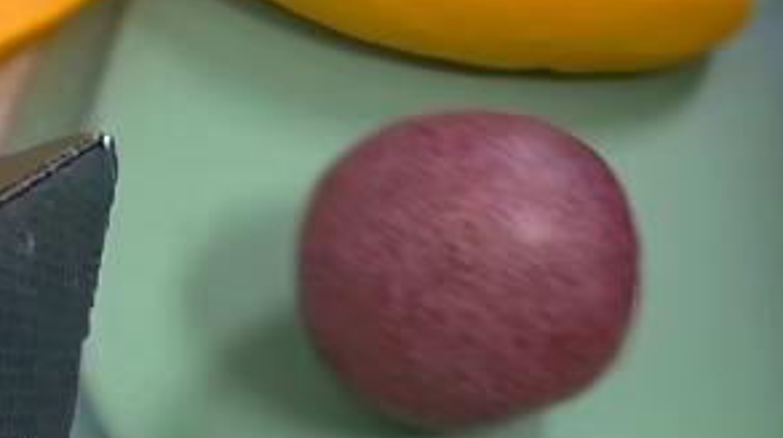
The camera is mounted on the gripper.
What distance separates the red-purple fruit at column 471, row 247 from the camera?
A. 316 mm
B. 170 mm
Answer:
B. 170 mm
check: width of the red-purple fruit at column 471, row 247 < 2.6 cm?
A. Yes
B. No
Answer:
B. No
